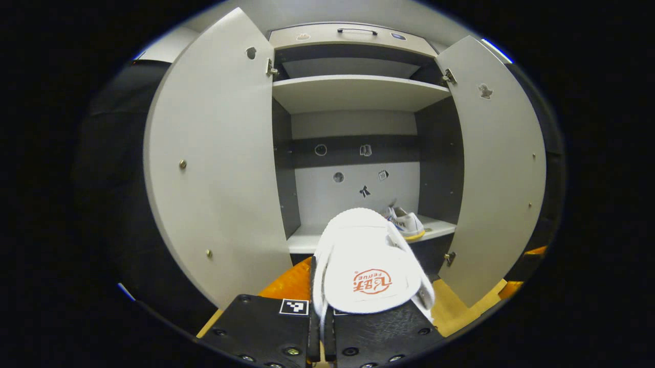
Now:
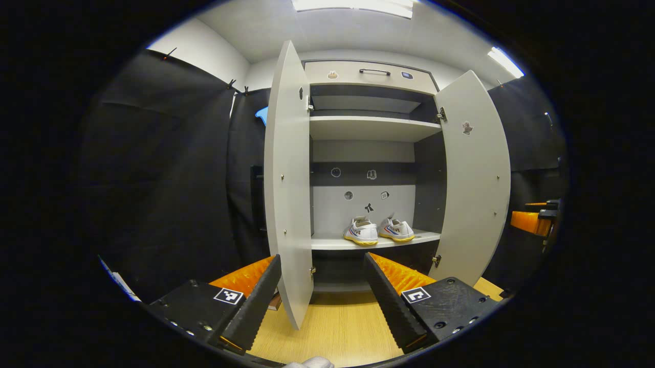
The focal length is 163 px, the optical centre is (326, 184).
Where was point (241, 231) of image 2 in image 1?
hidden
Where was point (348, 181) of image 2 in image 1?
[336, 159]
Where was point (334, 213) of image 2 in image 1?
[323, 200]
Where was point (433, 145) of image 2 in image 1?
[439, 114]
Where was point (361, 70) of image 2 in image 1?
[340, 30]
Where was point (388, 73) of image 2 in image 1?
[374, 33]
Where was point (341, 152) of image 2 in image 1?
[326, 125]
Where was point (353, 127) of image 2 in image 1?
[335, 91]
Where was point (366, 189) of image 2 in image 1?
[360, 168]
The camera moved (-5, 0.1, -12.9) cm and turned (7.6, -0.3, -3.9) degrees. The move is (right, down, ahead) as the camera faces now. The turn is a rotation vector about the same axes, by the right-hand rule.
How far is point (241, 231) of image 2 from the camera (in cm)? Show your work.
Same point in image 1: hidden, so can't triangulate
Estimated depth ≈ 91.2 cm
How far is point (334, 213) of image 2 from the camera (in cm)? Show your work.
Same point in image 1: (323, 200)
Lens distortion: small
Without the rotation = (323, 200) rotated by (-7.6, 0.3, 3.9) degrees = (322, 222)
Shift in x = 322 - 334 = -12 px
Pixels from centre = 322 - 326 = -4 px
Depth = (focal length × move right - pixels from centre × move ahead) / shift = (163 × (-5) - (-4) × (-12.9)) / (-12) = (-815 - 51.6) / (-12) = -866.6 / (-12) = 72.2 cm
